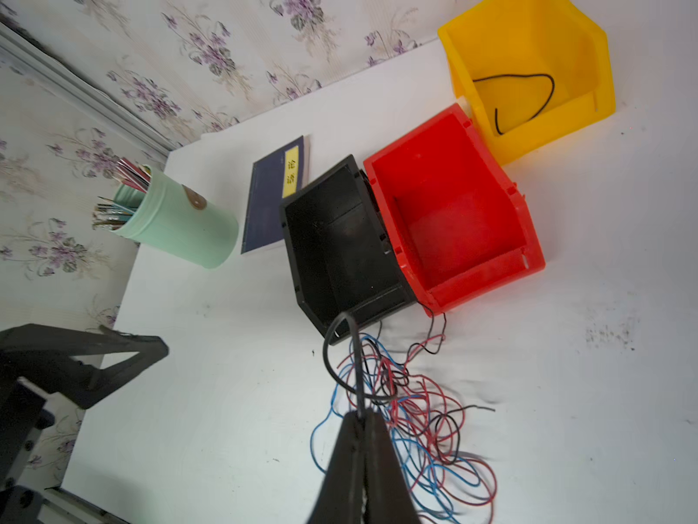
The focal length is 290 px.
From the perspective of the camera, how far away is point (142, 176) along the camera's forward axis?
1.489 feet

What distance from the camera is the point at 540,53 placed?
0.360 m

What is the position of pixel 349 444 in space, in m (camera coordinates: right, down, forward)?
(0.000, 0.045, 0.078)

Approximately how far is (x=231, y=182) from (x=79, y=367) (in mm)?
456

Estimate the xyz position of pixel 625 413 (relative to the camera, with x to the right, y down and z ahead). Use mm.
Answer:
(228, 116, 234)

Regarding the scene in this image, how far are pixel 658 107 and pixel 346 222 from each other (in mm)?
364

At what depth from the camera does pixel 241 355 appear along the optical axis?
1.473 ft

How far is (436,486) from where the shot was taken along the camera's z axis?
27.9 cm

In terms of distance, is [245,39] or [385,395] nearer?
[385,395]

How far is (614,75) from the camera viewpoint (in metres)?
0.321

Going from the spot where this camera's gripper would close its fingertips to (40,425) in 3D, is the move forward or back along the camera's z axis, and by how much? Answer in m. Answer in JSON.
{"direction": "forward", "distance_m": 0.100}

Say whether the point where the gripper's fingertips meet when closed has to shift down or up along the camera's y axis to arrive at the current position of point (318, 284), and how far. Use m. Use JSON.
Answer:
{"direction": "up", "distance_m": 0.023}

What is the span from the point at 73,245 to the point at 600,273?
2.968 feet

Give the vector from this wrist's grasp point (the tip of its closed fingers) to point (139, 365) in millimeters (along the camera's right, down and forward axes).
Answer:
(-153, 19, 120)

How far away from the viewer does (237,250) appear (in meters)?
0.534

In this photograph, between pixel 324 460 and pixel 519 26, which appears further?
pixel 519 26

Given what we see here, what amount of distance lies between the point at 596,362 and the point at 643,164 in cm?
19.1

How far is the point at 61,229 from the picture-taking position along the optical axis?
0.627 m

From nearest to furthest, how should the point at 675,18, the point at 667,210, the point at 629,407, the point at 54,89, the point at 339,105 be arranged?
1. the point at 629,407
2. the point at 667,210
3. the point at 675,18
4. the point at 339,105
5. the point at 54,89

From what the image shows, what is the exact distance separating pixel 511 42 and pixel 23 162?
87.3cm

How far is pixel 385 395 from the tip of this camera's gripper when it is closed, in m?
0.245

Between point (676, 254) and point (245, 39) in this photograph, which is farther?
point (245, 39)

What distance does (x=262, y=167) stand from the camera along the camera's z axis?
562 millimetres

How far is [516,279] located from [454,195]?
0.428 feet

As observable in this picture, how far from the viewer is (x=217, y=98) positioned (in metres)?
0.662

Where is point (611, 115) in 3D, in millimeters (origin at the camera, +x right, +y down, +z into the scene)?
(287, -148, 309)

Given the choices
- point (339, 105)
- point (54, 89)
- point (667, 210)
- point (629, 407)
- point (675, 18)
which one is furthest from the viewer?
point (54, 89)
